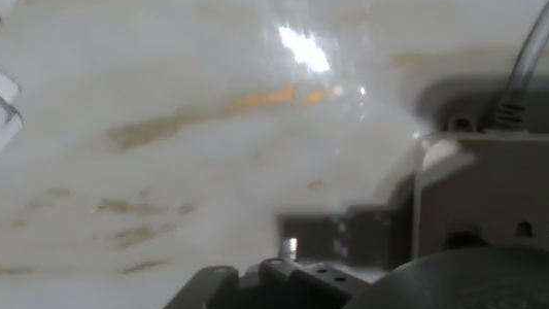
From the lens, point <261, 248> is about 27.8 cm away.
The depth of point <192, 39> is 26.3 cm.
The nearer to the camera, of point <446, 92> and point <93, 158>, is point <446, 92>.
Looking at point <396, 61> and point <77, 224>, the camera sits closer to point <396, 61>.
